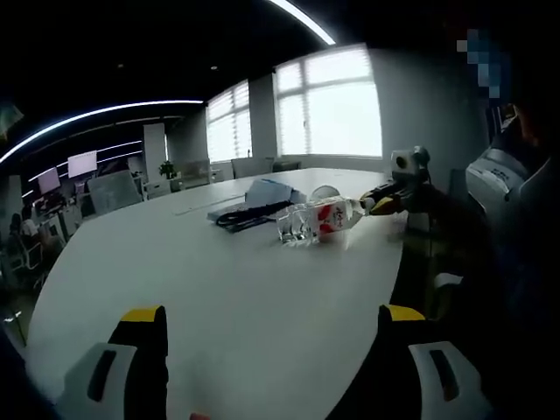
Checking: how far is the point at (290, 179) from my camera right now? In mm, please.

1036 millimeters

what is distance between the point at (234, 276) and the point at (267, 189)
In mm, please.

296 millimeters

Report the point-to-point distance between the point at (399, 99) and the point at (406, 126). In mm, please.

359 millimeters

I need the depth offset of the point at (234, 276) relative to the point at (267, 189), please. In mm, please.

-253 millimeters

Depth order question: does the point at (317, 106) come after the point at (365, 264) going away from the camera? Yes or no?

yes

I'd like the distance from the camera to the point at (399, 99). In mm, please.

1491 millimeters

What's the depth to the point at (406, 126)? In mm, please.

1565 millimeters

